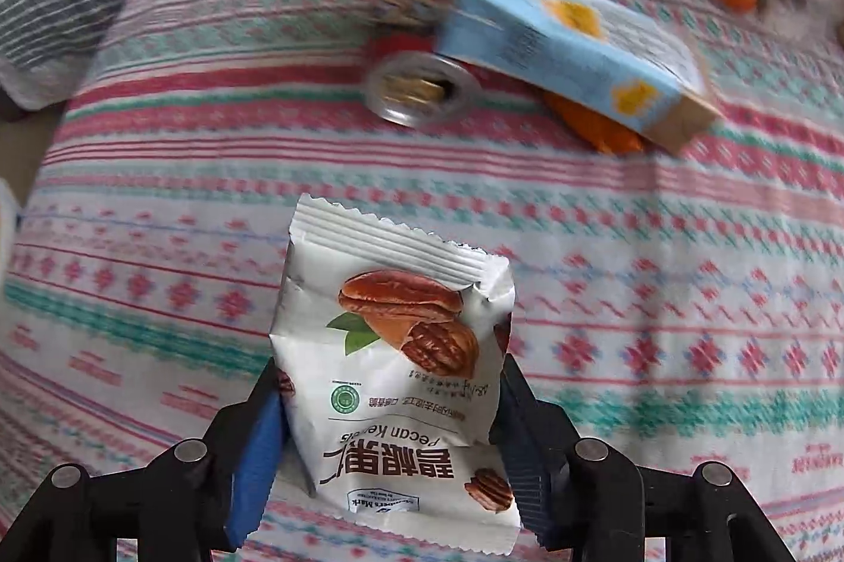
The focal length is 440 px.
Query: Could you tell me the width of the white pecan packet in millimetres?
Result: Somewhere near 52 mm.
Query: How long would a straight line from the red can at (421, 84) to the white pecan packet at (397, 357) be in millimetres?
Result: They're about 122 mm apart.
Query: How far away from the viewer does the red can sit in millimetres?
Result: 176 mm from the camera.
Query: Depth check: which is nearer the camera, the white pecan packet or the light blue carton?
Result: Should be the white pecan packet.
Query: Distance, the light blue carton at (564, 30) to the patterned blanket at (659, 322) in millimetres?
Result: Best guess: 116 mm.
